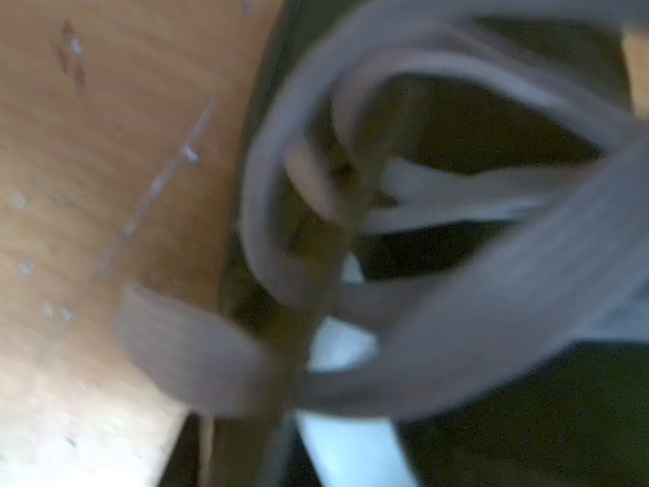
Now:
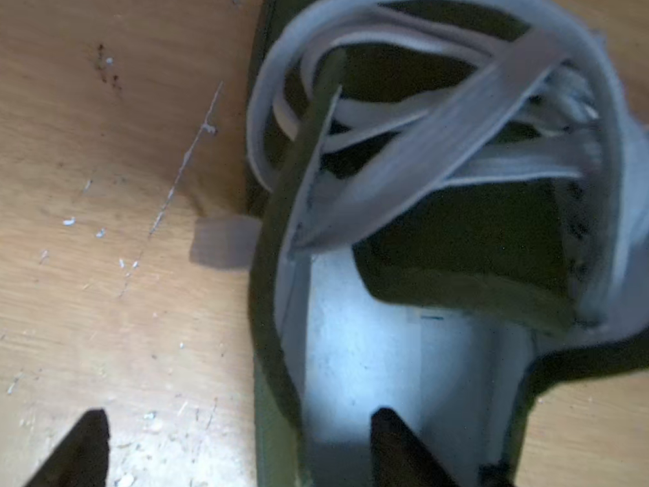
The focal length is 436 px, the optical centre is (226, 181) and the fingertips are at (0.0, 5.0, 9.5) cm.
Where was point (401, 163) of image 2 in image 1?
[507, 290]
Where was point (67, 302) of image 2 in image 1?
out of view
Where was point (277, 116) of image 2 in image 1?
[290, 164]
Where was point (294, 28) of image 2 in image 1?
[334, 39]
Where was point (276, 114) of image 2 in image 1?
[289, 161]
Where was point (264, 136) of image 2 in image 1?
[269, 197]
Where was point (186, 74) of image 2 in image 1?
[171, 82]
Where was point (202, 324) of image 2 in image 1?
[144, 406]
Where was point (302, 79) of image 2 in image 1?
[334, 113]
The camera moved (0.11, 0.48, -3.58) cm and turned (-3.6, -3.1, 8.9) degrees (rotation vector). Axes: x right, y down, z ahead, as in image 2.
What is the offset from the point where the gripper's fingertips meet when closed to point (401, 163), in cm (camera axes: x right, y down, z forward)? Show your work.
In image 1: (507, 290)
Lens distortion: small
Corrected for the turn = (507, 290) rotated by (3.6, 3.1, -8.9) degrees = (550, 217)
Shift in x = 550 - 401 = 149 px
Pixels from centre = 550 - 226 = 324 px
Depth = (focal length * move right - pixels from centre * move ahead) / shift = (436 * 0.11 - 324 * (-3.58)) / 149 = (47.96 - (-1159.92)) / 149 = 1207.88 / 149 = 8.1 cm
Right of the camera = (x - centre x) * depth / focal length = (401 - 226) * 8.1 / 436 = 3.3 cm
Down from the camera = (y - centre y) * depth / focal length = (163 - 181) * 8.1 / 436 = -0.3 cm
Offset = (right, down, depth) - fingertips = (3.3, -0.3, 8.1) - (0.0, 5.0, 9.5) = (3.3, -5.3, -1.4) cm
Would the fingertips close on that exact spot? no
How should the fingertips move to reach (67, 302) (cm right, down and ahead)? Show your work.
In image 1: out of view, so can't triangulate
Depth ~ 16.0 cm
Right of the camera ~ -5.9 cm
Down from the camera ~ 4.2 cm
Offset = (right, down, depth) - fingertips = (-5.9, 4.2, 16.0) - (0.0, 5.0, 9.5) = (-5.9, -0.8, 6.5) cm
Would the fingertips close on that exact spot? no
